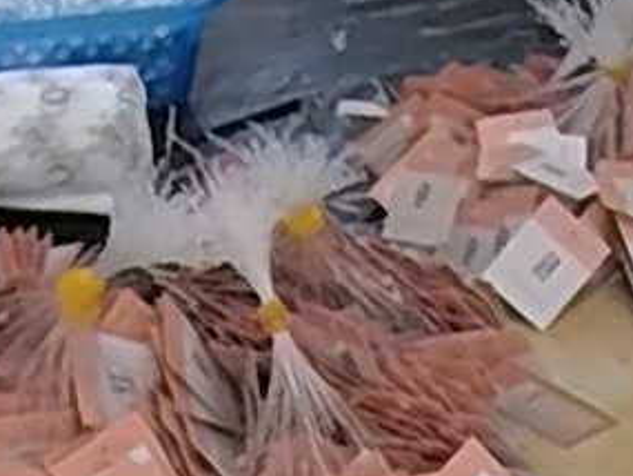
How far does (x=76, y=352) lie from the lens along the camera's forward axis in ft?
1.66

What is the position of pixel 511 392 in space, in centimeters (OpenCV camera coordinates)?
(7.3, 5.8, 51.8)

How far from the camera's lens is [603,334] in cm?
63.0

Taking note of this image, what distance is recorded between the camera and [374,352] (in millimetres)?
530

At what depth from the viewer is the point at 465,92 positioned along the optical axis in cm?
73.1

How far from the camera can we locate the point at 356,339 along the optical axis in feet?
1.72

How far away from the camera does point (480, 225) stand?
681 mm

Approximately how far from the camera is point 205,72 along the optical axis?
881mm

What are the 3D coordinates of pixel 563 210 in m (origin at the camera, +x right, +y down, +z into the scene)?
(0.112, -0.012, 0.638)

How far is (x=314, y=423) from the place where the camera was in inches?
18.57

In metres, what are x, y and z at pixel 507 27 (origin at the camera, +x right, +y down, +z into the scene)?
(0.129, -0.142, 0.961)

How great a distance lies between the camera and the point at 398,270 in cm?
58.8
